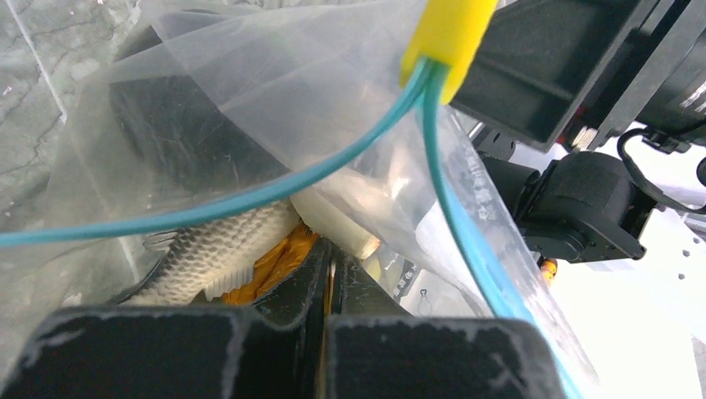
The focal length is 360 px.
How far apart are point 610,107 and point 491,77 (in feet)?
0.17

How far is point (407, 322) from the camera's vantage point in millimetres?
33

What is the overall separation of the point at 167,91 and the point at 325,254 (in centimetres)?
9.6

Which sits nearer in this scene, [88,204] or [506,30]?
[506,30]

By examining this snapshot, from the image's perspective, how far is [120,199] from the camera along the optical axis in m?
0.16

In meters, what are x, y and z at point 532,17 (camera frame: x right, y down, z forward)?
(0.061, -0.062, 0.120)

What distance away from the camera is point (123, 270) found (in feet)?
0.55

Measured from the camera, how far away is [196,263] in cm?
14.1

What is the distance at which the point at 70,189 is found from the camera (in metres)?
0.14

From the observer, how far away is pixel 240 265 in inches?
5.78

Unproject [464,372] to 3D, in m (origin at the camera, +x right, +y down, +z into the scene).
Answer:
(0.010, 0.015, 0.031)

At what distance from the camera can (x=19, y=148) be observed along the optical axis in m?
0.13

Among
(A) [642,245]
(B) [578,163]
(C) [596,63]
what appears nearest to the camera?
(C) [596,63]

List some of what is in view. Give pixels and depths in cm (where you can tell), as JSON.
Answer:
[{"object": "grey fish", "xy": [208, 258], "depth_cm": 14.0}, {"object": "strip", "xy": [250, 195]}, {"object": "white mushroom", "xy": [337, 220], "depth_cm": 12.6}]

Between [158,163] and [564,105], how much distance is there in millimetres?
164

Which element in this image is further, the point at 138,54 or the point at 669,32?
the point at 138,54

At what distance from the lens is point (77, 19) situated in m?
0.13

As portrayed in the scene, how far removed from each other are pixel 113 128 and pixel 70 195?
1.26 inches
